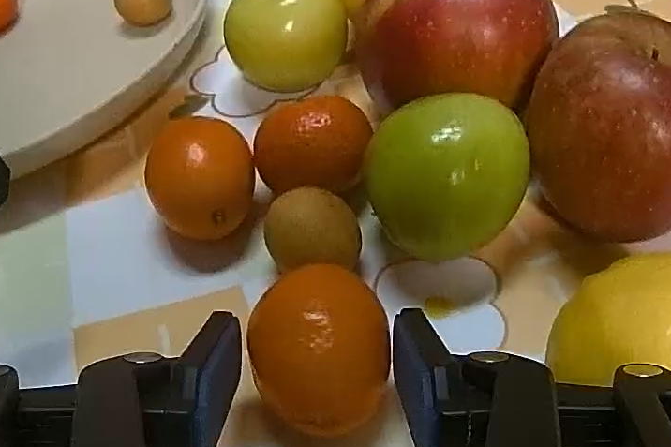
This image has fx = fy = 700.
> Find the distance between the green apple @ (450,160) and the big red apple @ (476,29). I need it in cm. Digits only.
4.5
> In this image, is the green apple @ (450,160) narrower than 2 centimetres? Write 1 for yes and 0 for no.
0
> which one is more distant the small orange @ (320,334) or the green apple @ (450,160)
green apple
